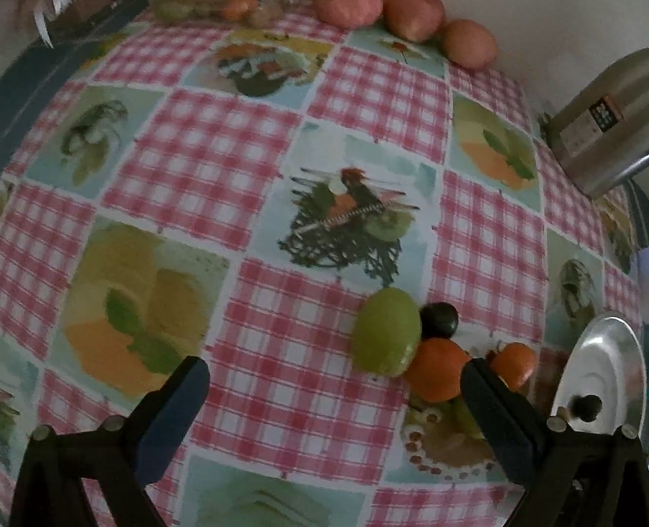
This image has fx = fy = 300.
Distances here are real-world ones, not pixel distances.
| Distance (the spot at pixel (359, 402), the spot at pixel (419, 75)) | 309 millimetres. |
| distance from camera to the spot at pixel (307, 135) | 219 millimetres. |
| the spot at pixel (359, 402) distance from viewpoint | 172 millimetres. |
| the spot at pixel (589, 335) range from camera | 202 millimetres. |
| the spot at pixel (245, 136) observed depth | 210 millimetres. |
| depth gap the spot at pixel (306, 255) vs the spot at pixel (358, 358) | 36 millimetres. |
